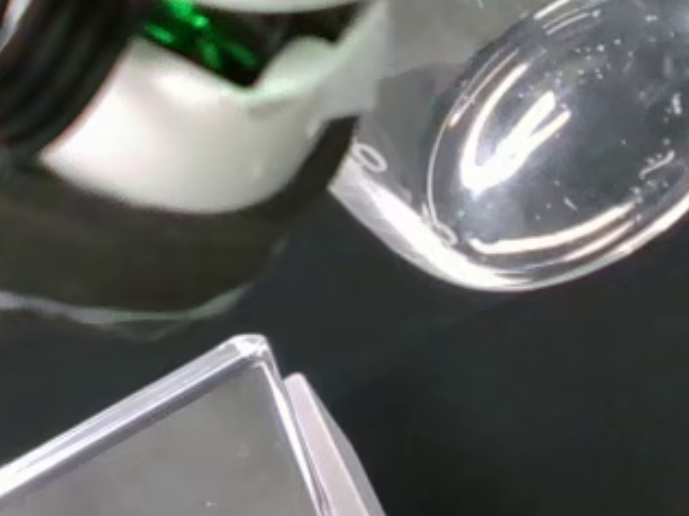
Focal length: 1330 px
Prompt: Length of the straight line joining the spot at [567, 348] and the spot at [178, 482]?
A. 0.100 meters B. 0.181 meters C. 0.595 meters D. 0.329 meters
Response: B

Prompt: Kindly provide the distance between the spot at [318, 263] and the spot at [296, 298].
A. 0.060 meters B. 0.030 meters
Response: B

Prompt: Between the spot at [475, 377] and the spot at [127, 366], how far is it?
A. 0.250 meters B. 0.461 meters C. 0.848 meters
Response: A

